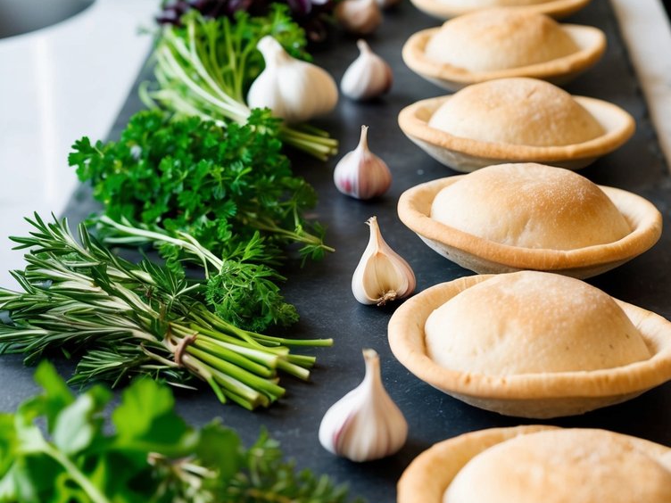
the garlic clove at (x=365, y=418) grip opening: 4.8cm.
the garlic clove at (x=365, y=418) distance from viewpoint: 109.8cm.
